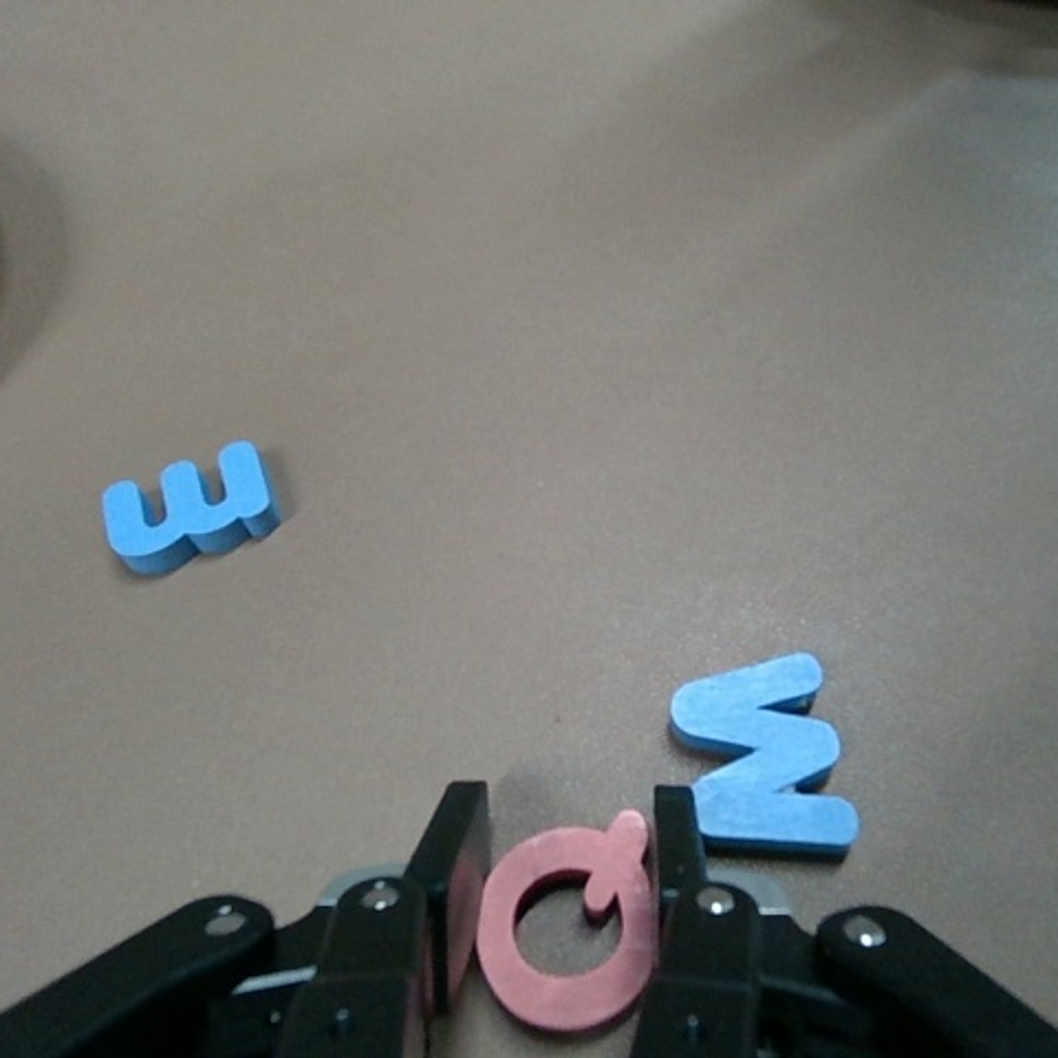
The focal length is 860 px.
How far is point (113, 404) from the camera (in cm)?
22.4
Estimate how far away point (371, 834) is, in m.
0.163
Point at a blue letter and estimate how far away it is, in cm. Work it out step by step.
Position in the image: (730, 715)
Edge pixels: (739, 670), (786, 851)
Apparent size = sqrt((786 - 739)^2 + (851 - 670)^2) = 187 px
Real size ≈ 3.6 cm
Depth = focal length * real size / apparent size = 860 * 3.6 / 187 = 16.6 cm
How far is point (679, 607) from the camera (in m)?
0.189
